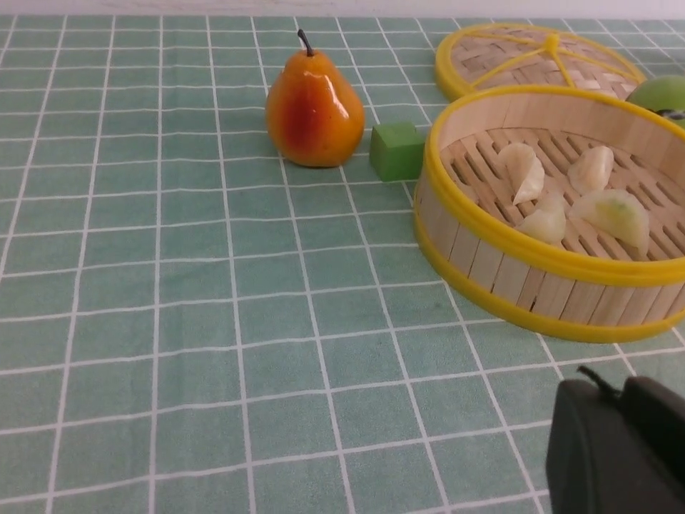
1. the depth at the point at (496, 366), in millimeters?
The point at (496, 366) sits about 401 millimeters away.
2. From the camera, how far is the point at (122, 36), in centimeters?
Its depth is about 69.0 centimeters.
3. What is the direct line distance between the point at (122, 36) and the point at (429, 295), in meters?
They're about 0.461 meters apart.
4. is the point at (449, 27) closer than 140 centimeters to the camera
yes
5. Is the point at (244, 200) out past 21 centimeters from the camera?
yes
